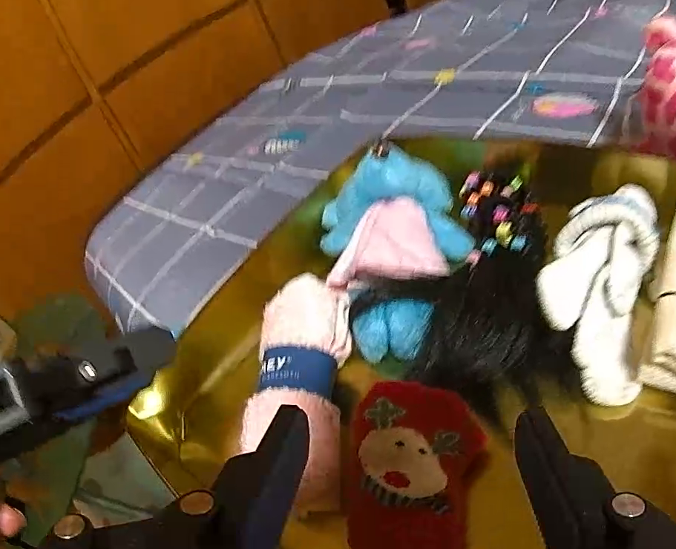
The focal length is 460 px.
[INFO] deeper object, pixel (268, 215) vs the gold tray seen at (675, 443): pixel (268, 215)
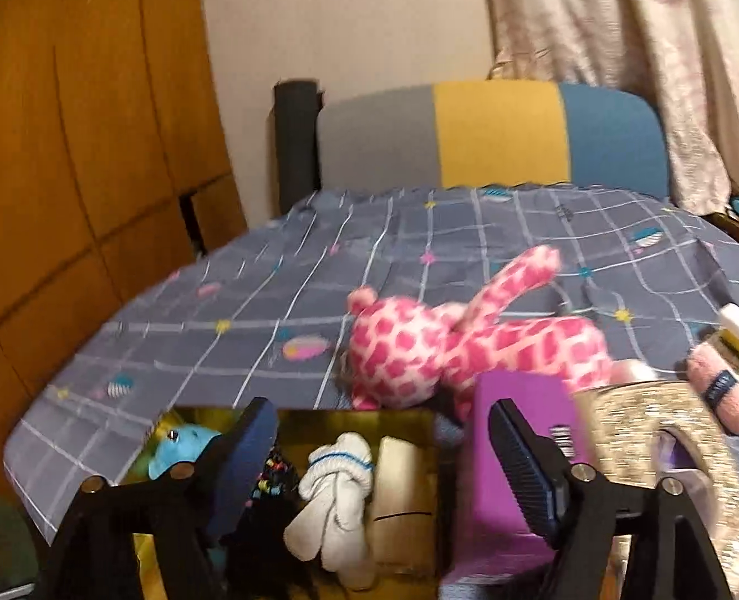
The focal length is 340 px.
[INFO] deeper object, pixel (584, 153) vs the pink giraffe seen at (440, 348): pixel (584, 153)
